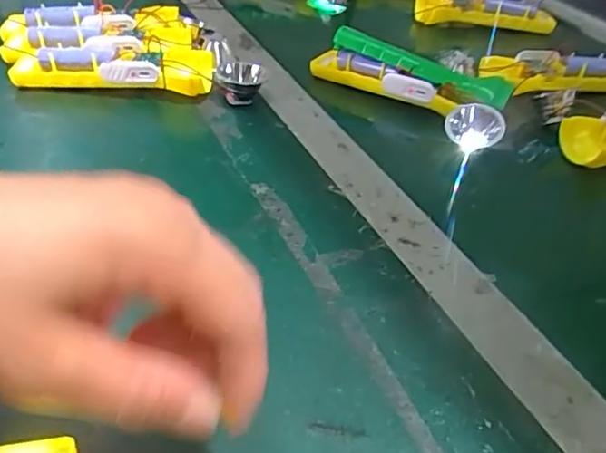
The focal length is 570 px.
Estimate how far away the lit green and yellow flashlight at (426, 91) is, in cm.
51.2
